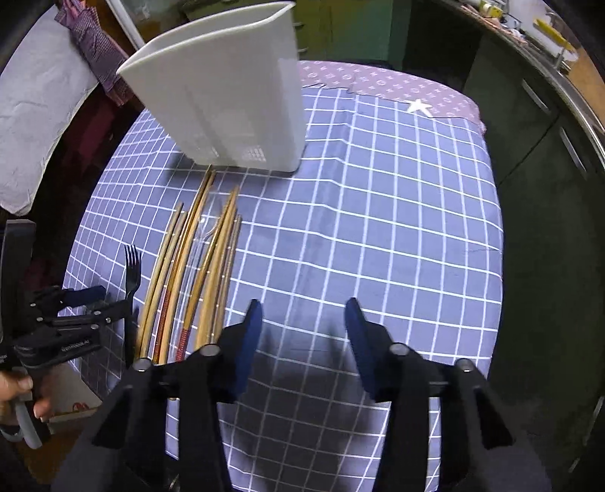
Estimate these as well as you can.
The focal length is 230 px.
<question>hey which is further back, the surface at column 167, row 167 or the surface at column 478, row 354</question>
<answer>the surface at column 167, row 167</answer>
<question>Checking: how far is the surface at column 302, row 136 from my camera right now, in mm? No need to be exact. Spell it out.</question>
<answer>two hundred twelve millimetres</answer>
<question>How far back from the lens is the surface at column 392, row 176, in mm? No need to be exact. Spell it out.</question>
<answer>two hundred seventeen millimetres</answer>
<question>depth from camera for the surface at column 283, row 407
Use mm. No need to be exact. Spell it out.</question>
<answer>one hundred sixty-eight millimetres</answer>
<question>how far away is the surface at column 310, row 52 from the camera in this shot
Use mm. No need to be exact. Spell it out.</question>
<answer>one thousand one hundred ninety-nine millimetres</answer>
